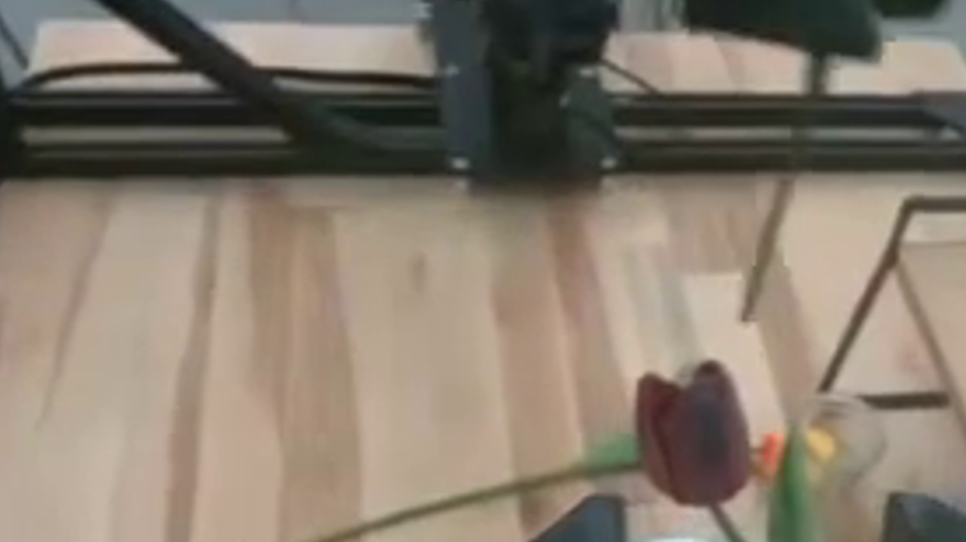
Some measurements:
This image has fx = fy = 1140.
### What's the actual width across the red tulip seen at column 698, row 435? Report lengths in cm.
Something like 3.5 cm.

